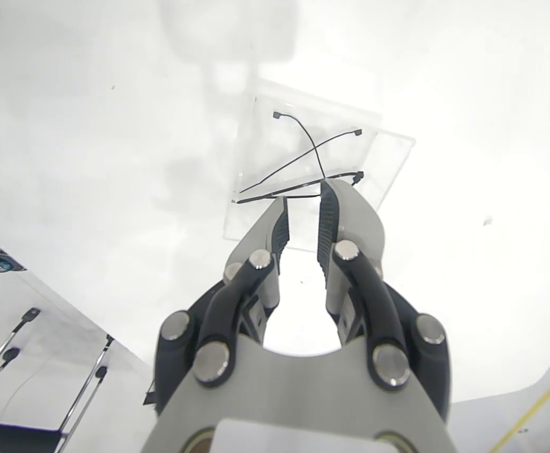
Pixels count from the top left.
Query: Compared with the surface at (152, 334), is the white table at (102, 93) closer to the camera? True or false?
Result: true
Query: How far is the surface at (508, 275) to the white table at (102, 93)?
Result: about 400 millimeters
Query: What's the camera depth reading for the surface at (61, 374)?
Result: about 1861 millimeters
Query: Depth check: is the surface at (446, 180) in front of the surface at (438, 249) from the camera's point of view? True or false?
Result: true
